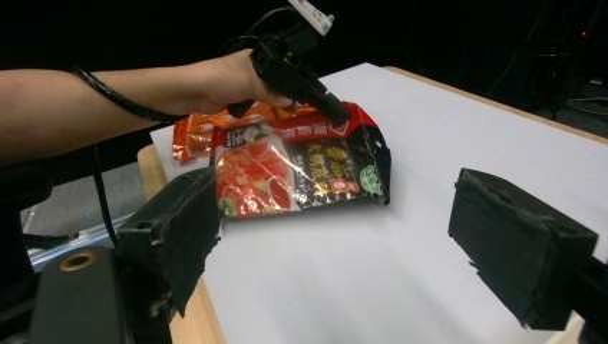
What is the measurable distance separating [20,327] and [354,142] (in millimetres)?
352

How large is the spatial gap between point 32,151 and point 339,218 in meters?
0.340

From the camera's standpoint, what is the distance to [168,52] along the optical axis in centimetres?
106.2

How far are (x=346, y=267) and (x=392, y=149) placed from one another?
0.208 m

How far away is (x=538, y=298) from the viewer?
2.54 inches

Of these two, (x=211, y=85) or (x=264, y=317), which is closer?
(x=264, y=317)

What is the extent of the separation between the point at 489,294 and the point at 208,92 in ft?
1.108

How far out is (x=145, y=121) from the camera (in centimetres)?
35.8

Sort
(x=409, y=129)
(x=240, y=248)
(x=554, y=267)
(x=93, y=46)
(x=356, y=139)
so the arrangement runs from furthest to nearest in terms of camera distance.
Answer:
(x=93, y=46) → (x=409, y=129) → (x=356, y=139) → (x=240, y=248) → (x=554, y=267)

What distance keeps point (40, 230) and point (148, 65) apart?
93.2cm

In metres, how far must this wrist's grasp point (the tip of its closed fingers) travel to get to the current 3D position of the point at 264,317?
0.199

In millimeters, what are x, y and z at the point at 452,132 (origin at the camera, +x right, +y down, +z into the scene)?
(220, -57, 458)

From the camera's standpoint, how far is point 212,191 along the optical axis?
88mm

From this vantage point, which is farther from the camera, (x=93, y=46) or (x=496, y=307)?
(x=93, y=46)

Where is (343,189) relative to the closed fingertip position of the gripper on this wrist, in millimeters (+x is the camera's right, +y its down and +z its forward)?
(36, 14, 234)

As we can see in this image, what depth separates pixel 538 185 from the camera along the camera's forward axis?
1.151ft

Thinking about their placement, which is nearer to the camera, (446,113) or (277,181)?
(277,181)

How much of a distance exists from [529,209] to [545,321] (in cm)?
2.4

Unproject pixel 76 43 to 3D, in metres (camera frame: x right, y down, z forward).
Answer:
(-0.681, -0.384, 0.929)

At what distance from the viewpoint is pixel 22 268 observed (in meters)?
0.413

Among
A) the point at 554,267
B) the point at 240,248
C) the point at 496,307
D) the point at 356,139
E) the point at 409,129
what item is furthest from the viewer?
the point at 409,129

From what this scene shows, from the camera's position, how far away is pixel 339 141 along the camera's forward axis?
39.0 centimetres

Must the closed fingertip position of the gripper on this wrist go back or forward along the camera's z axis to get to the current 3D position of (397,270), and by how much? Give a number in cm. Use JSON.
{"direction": "forward", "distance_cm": 17.5}

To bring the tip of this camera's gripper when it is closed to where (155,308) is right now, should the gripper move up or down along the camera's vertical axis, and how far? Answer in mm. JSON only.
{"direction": "down", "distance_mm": 22}

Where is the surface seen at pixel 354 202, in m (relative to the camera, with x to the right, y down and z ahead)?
(0.061, 0.037, 0.366)

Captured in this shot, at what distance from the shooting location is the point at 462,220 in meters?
0.089

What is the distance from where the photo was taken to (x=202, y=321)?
270 mm
